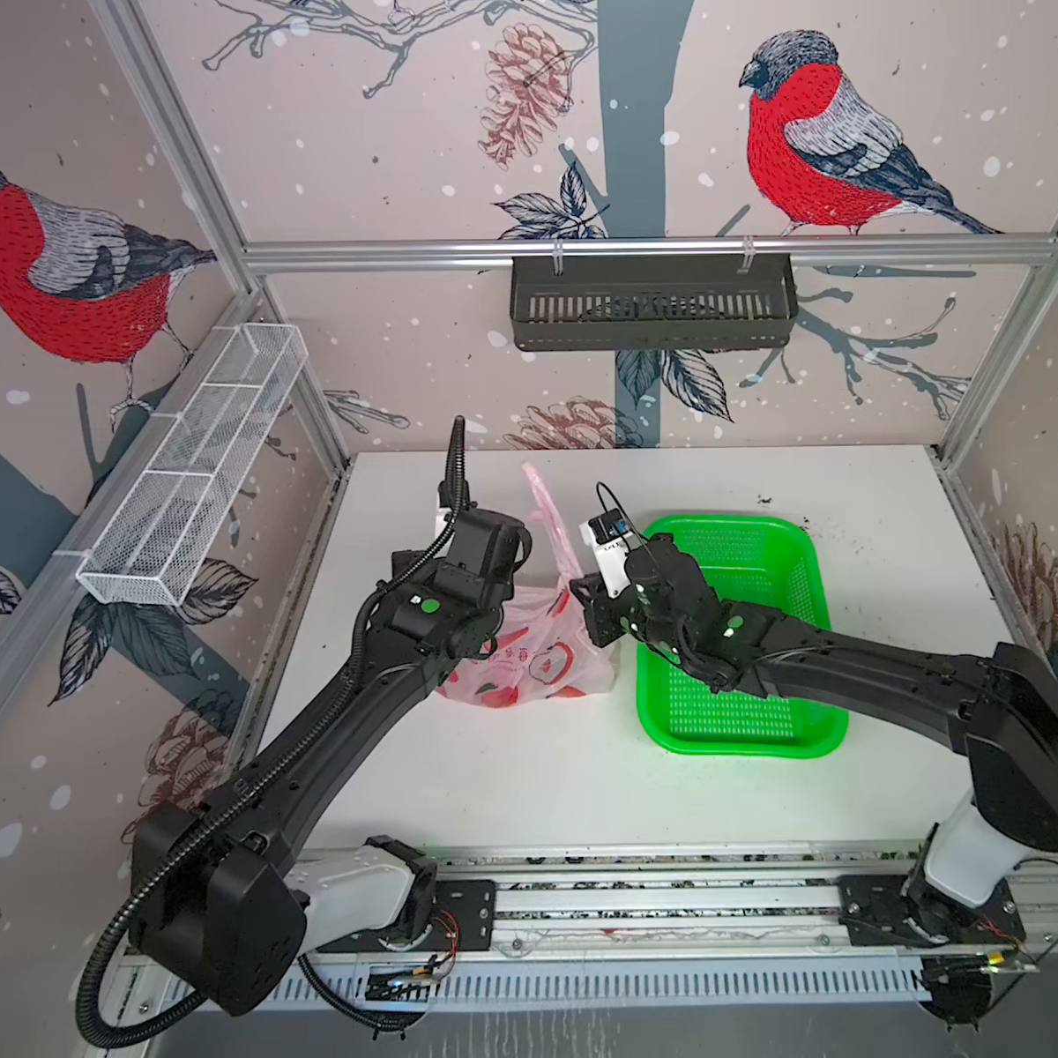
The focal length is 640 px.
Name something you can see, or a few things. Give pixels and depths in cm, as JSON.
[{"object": "white wire mesh shelf", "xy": [192, 460], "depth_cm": 81.0}]
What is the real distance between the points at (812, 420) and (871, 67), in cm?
58.0
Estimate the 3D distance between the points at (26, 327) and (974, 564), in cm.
130.8
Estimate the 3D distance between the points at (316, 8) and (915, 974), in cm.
130.4
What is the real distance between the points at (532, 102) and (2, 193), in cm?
58.4
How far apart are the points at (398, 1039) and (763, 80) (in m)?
1.199
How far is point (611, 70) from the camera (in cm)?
82.3
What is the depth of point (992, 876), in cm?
57.7
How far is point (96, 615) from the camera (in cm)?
71.2
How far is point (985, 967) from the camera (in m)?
0.702
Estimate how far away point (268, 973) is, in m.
0.428
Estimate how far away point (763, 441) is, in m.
1.272
